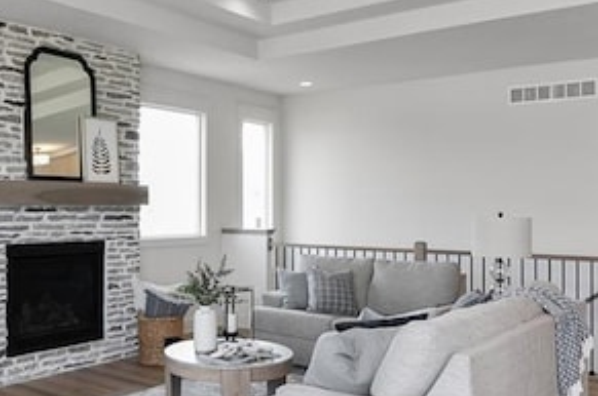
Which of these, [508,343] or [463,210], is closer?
[508,343]

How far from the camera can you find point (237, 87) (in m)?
8.42

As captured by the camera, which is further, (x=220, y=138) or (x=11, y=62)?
(x=220, y=138)

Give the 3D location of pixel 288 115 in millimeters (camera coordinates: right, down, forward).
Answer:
(-168, -1053, 9295)

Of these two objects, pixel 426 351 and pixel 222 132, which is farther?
pixel 222 132

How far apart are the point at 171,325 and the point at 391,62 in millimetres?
3398

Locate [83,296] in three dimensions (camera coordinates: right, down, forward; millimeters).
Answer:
(-1880, 865, 5946)

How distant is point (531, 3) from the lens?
576 centimetres

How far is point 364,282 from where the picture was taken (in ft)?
21.0

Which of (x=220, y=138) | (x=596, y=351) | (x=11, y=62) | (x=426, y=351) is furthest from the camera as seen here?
(x=220, y=138)

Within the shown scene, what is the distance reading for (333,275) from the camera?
20.4 feet

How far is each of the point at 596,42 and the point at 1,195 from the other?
5238 millimetres

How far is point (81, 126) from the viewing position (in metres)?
5.84

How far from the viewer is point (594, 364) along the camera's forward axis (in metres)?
6.66

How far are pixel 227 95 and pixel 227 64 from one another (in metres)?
1.22

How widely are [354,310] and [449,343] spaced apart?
10.5 feet

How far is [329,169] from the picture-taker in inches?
354

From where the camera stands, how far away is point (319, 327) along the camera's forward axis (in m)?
5.79

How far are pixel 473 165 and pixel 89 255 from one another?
170 inches

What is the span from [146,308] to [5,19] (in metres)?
2.79

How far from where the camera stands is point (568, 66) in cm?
765

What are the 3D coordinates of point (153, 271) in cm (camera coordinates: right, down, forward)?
(-152, 77, 722)

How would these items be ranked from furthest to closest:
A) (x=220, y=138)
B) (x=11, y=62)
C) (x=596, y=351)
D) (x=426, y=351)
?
(x=220, y=138) → (x=596, y=351) → (x=11, y=62) → (x=426, y=351)
